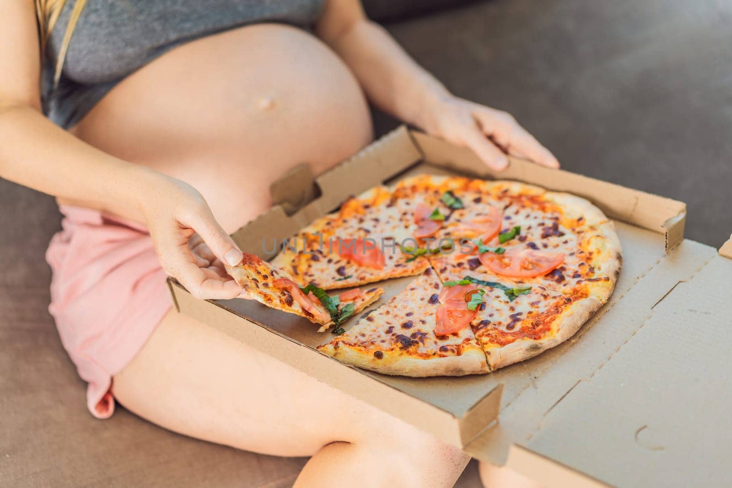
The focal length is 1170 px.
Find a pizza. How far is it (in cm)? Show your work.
Location: (463, 271)
Endpoints: (240, 283), (621, 263)
Size in the image = √((621 − 240)² + (283 − 263)²) = 382 px
Actual size ≈ 30.1 cm
Distance = focal length × actual size ÷ size in the image = 1170 × 30.1 ÷ 382 = 92.2 cm
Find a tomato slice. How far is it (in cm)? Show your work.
Location: (521, 263)
Endpoints: (481, 263), (563, 260)
Size in the image = √((563 − 481)² + (263 − 260)²) = 82 px
Actual size ≈ 6.5 cm
Distance = focal length × actual size ÷ size in the image = 1170 × 6.5 ÷ 82 = 92.7 cm
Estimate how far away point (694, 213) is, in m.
1.119
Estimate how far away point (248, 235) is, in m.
0.950
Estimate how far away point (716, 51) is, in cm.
125.6
